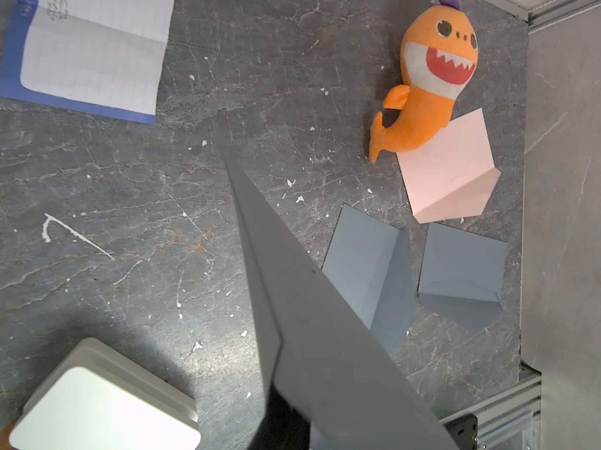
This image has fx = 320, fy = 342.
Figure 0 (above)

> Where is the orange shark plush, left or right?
Right
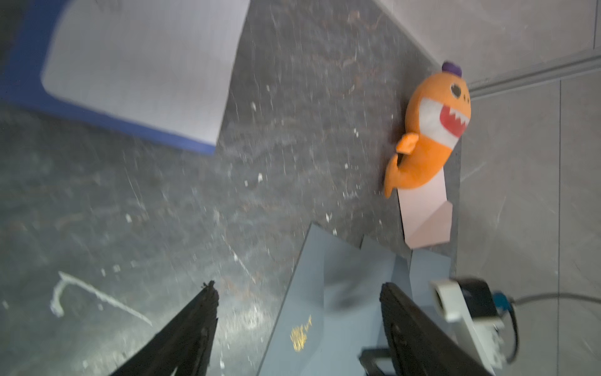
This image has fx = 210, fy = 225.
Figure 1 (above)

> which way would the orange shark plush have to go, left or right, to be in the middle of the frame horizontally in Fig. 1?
Left
